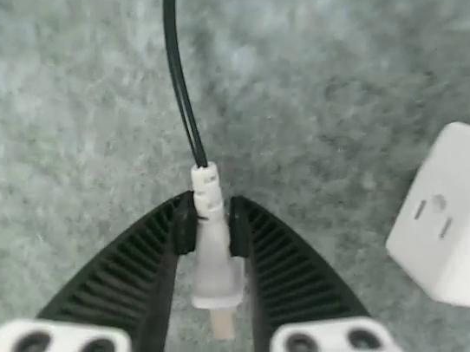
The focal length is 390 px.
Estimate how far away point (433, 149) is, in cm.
12.6
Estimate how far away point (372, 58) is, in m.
0.12
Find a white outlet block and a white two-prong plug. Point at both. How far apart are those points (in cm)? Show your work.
White outlet block: pixel (453, 231), depth: about 11.0 cm
White two-prong plug: pixel (214, 270), depth: about 12.1 cm
Offset in the image plane: about 6.9 cm
Depth offset = 12.1 - 11.0 = 1.1 cm
Straight-line distance = sqrt(offset in the image plane^2 + depth offset^2) = sqrt(6.9^2 + 1.1^2) = 7.0 cm
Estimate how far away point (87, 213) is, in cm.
12.9
